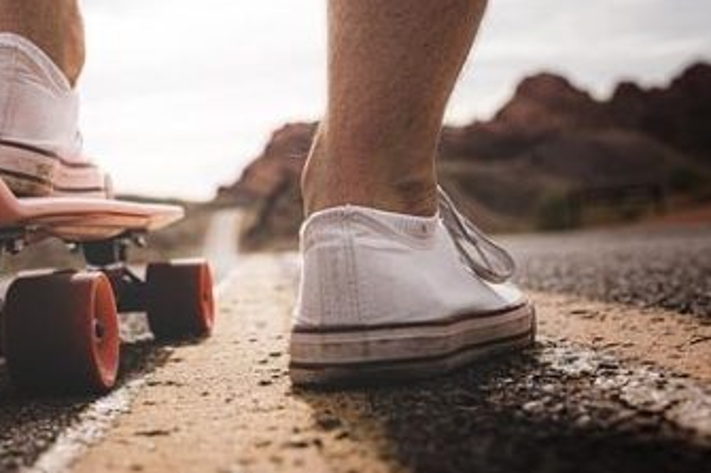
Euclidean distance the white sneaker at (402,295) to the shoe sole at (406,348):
3.1 centimetres
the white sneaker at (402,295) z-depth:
85.5 centimetres
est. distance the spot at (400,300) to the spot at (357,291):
2.5 centimetres
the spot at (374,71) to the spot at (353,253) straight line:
10.8 centimetres
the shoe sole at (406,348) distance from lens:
84.3 centimetres
